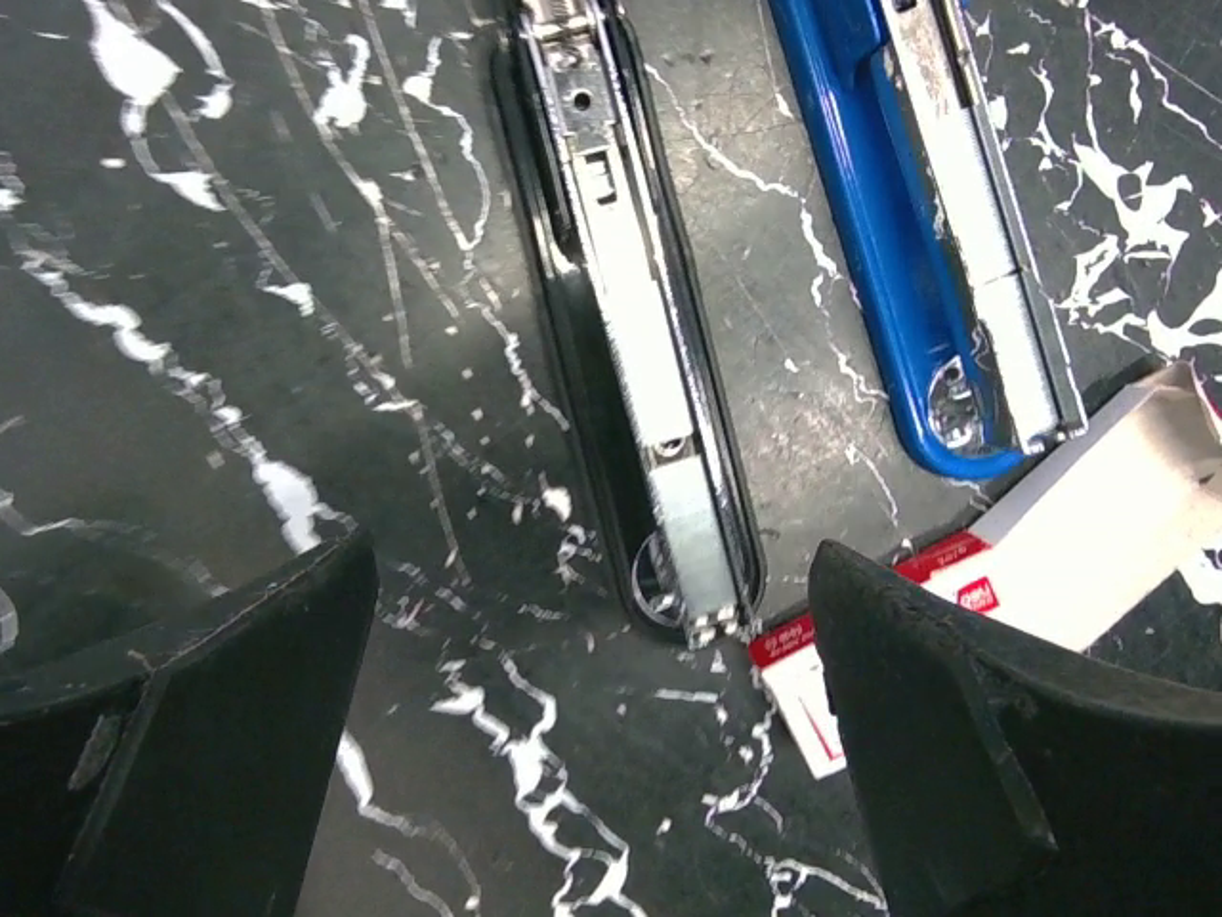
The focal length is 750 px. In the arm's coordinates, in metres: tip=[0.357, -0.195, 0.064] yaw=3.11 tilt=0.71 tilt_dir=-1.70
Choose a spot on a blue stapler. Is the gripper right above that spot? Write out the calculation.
Blue stapler: at (961, 323)
Going straight down, the gripper lands at: (576, 505)
Offset right in the image ≈ 0.085 m
Offset up in the image ≈ 0.047 m
Image right, in the arm's axes = (cos(yaw), sin(yaw)) = (cos(3.11), sin(3.11)) = (-1.000, 0.032)
Image up, in the arm's axes = (-sin(yaw), cos(yaw)) = (-0.032, -1.000)
Move = offset right · image right + offset up · image up = 0.085 · (-1.000, 0.032) + 0.047 · (-0.032, -1.000) = (-0.087, -0.044) m
New position = tip + move = (0.357, -0.195) + (-0.087, -0.044) = (0.270, -0.239) m
Distance to move = √((-0.087)² + (-0.044)²) = 0.097 m
Lined up (within 0.02 m)? 0.097 ≥ 0.02, so no
